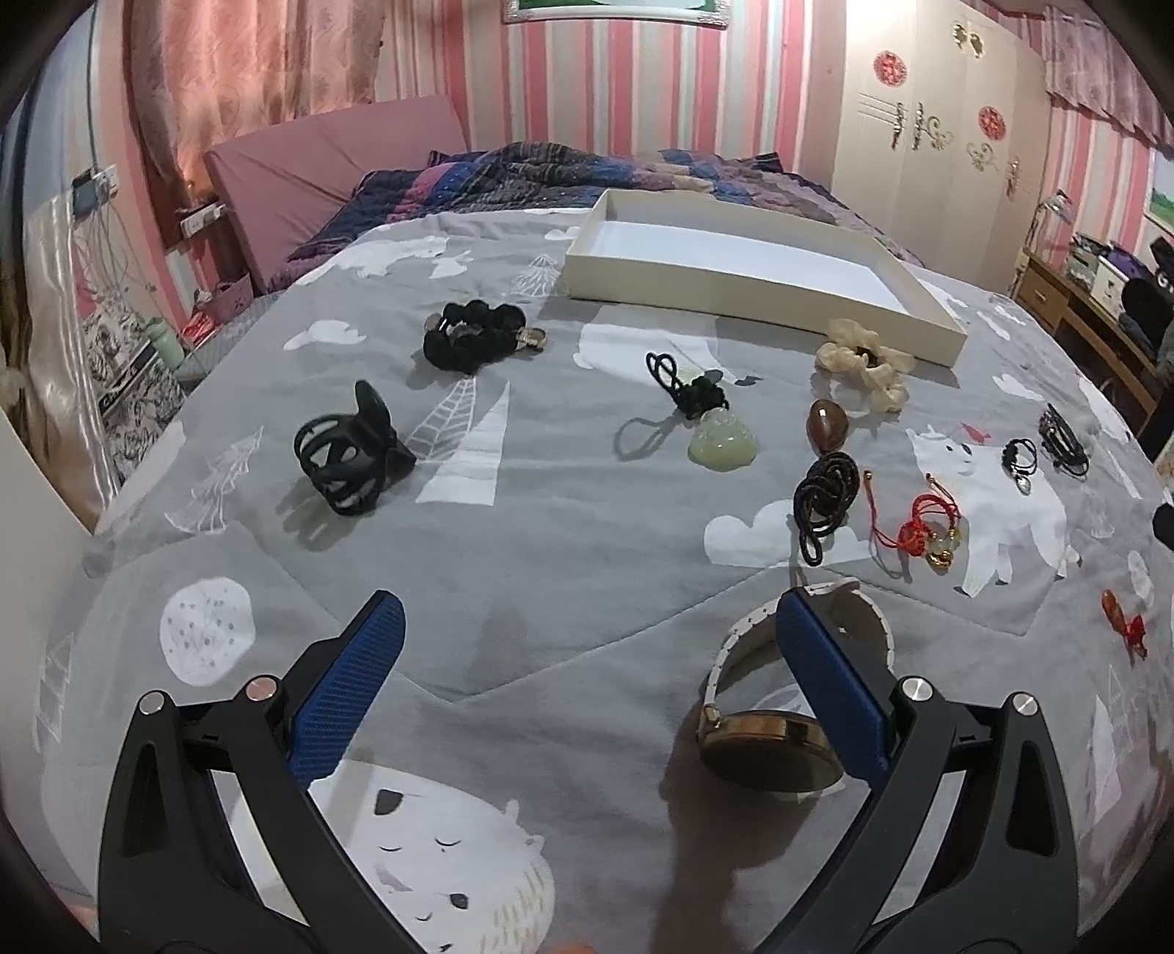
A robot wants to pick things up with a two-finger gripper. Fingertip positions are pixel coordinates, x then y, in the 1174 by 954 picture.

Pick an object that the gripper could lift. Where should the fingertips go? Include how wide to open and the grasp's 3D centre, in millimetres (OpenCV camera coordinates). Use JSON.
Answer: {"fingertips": [[773, 482], [858, 537]], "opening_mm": 47, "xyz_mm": [102, 18, 183]}

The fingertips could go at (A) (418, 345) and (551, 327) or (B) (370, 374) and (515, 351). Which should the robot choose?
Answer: A

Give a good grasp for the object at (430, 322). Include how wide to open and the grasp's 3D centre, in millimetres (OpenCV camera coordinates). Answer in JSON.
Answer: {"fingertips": [[411, 349], [549, 325]], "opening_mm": 90, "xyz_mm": [-68, -83, 273]}

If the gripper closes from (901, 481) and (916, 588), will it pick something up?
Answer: Yes

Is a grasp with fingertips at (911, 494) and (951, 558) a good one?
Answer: Yes

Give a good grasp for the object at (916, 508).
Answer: [[919, 476], [930, 601]]

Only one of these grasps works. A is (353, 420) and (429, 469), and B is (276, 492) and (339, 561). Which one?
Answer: A

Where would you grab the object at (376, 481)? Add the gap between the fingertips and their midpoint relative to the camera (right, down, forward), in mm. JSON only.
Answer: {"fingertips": [[307, 525], [410, 418]], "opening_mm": 74, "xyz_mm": [-103, 0, 188]}

